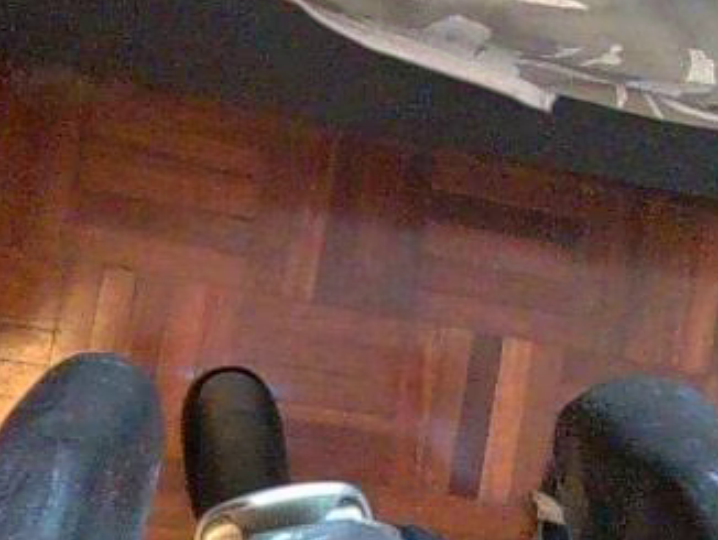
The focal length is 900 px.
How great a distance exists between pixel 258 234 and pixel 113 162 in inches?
4.58

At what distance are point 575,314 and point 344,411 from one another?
0.198m

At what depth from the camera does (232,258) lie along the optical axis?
65.3 cm

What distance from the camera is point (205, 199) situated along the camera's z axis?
25.72 inches

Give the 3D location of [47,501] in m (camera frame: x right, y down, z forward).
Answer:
(-0.024, 0.017, 0.065)

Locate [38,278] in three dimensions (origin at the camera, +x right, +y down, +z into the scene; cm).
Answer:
(-22.9, 0.6, 61.9)

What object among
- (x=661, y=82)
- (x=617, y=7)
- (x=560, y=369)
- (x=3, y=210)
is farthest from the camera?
(x=560, y=369)

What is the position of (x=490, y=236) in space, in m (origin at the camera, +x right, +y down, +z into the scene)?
(0.097, -0.024, 0.698)

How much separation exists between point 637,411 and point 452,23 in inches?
13.68

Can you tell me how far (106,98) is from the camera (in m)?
0.642

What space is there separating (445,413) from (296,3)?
35.9 cm

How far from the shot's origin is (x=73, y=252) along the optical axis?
2.058 feet

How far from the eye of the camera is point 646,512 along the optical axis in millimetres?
80

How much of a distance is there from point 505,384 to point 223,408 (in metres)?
0.221

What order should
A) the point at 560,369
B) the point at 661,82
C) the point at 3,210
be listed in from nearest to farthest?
1. the point at 661,82
2. the point at 3,210
3. the point at 560,369

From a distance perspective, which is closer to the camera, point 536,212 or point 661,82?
point 661,82

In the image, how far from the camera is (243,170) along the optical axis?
2.170ft

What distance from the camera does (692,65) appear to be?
0.445 meters

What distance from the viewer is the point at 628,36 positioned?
1.394 ft

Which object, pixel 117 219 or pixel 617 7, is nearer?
pixel 617 7

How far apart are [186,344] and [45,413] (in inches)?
22.41

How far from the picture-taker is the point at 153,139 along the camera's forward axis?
2.127ft

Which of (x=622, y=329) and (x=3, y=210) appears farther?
(x=622, y=329)
